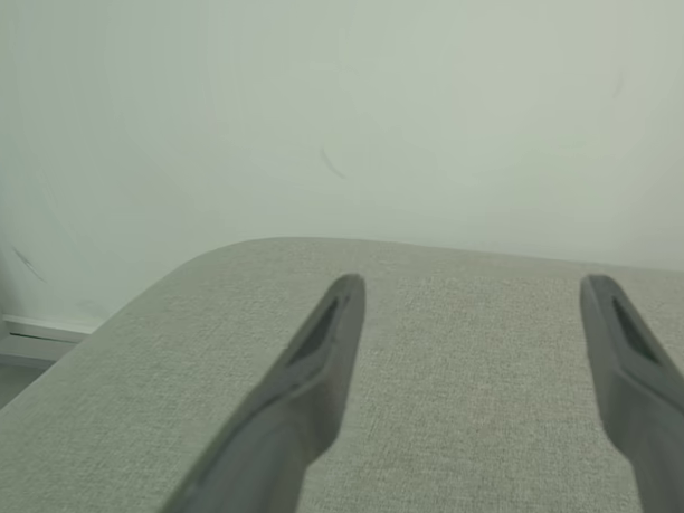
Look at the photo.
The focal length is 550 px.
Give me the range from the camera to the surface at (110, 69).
651 mm
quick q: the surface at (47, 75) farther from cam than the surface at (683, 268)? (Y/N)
Y
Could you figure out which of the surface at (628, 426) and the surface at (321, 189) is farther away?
the surface at (321, 189)
